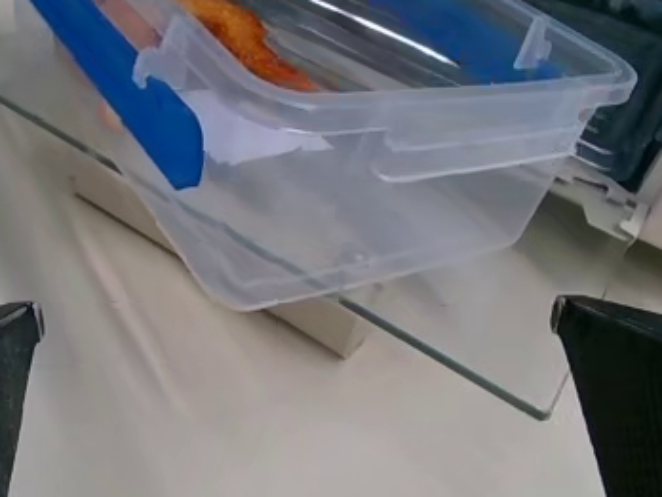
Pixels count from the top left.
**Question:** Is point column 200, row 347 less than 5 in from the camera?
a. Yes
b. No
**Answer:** b

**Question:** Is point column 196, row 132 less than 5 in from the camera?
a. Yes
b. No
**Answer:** b

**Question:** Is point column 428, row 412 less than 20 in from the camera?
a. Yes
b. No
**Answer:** a

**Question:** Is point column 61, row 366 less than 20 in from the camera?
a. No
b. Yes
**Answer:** b

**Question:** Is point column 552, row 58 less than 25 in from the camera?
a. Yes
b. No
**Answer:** a

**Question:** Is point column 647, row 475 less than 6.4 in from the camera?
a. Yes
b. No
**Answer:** a

